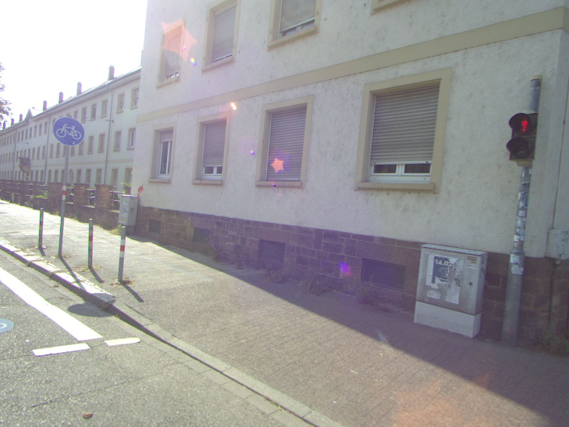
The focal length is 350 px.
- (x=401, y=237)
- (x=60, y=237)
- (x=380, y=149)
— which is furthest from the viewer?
(x=60, y=237)

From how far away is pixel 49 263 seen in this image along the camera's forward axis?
711 cm

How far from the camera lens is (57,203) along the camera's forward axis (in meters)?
18.9

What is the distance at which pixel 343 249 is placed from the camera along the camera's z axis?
6277 millimetres

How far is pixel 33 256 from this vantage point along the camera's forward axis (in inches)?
304

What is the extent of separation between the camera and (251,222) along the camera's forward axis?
805cm

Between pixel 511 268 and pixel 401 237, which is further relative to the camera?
pixel 401 237

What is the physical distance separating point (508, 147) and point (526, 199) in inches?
30.4

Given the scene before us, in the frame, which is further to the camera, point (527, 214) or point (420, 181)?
point (420, 181)

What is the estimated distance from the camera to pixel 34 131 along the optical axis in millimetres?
49930

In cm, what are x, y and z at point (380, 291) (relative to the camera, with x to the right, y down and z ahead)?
(160, 124, 574)

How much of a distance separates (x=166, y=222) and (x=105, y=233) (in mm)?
2712

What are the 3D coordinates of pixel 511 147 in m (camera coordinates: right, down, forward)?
(2.80, -0.79, 4.27)

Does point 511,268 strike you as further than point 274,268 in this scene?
No

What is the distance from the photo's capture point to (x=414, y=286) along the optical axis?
5.33 m

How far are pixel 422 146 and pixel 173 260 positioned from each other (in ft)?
19.2

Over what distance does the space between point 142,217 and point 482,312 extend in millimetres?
10490

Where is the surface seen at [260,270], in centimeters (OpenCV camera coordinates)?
(-50, 116, 747)

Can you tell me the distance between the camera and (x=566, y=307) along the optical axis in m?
4.65

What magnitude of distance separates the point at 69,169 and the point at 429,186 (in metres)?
41.6

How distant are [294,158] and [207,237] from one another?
3.32 metres

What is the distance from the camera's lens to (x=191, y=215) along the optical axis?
9819 millimetres

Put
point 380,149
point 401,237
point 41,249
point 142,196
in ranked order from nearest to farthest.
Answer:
point 401,237, point 380,149, point 41,249, point 142,196
